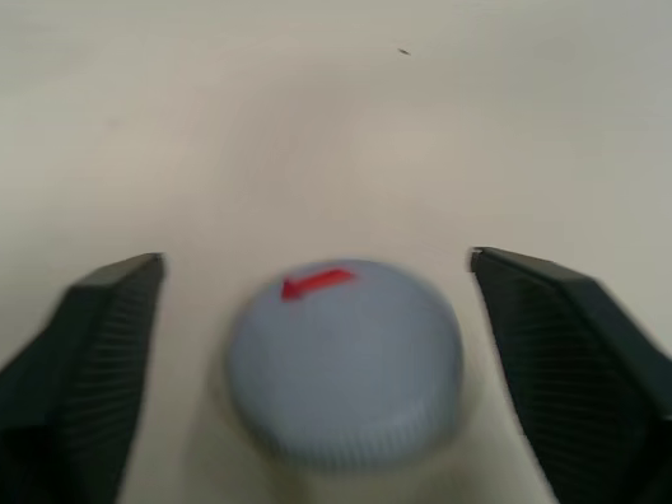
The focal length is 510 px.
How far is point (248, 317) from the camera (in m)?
0.104
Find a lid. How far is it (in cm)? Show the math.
Pixel: (346, 360)
Edges: (225, 364), (462, 364)
Size in the image = 462 - 225 = 237 px
Physical size ~ 4.5 cm
Distance = focal length * physical size / size in the image = 510 * 4.5 / 237 = 9.7 cm
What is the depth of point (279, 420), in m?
0.087
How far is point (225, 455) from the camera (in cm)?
9.4
